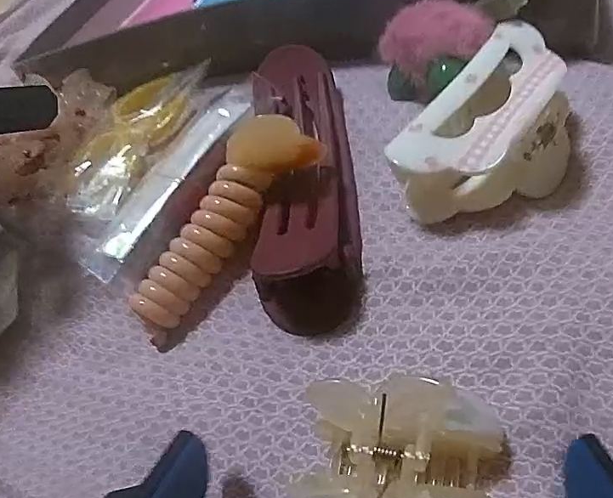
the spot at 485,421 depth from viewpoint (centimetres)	10.4
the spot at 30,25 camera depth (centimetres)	41.6
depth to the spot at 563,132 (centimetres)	14.6
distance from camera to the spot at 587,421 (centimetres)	10.4
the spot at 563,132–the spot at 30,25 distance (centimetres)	47.5
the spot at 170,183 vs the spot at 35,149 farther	spot at 35,149
